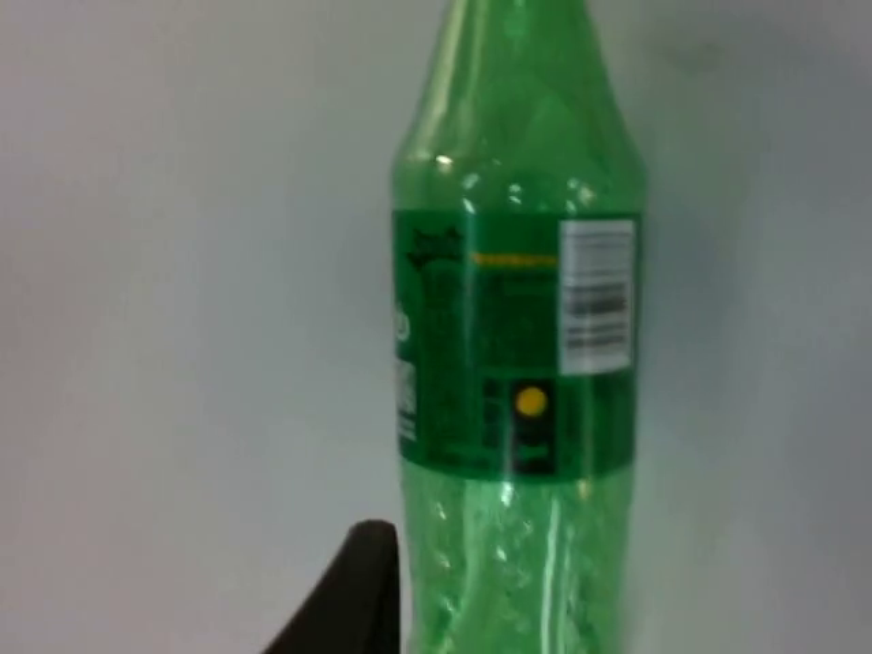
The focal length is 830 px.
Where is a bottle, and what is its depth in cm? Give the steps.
Pixel: (519, 177)
Edges: (395, 327), (636, 327)
Size in the image = 636 − 395 = 241 px
Physical size ≈ 5.8 cm
Depth = focal length × physical size / size in the image = 830 × 5.8 / 241 = 20.0 cm
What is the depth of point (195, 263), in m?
0.251
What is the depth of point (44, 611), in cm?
27.8
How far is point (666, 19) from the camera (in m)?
0.224
